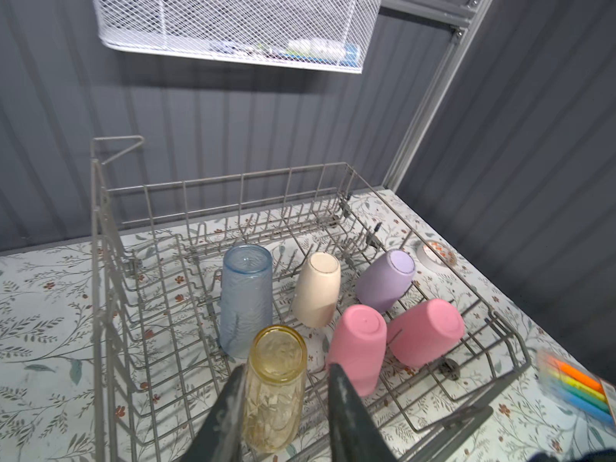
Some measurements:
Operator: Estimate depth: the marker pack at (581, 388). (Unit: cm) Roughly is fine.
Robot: 52
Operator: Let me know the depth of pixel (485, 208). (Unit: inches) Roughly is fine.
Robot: 29
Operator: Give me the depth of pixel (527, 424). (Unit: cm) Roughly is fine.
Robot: 47
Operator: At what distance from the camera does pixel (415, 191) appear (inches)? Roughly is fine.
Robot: 35
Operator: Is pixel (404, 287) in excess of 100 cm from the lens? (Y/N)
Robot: N
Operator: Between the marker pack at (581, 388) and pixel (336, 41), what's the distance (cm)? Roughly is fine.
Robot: 73
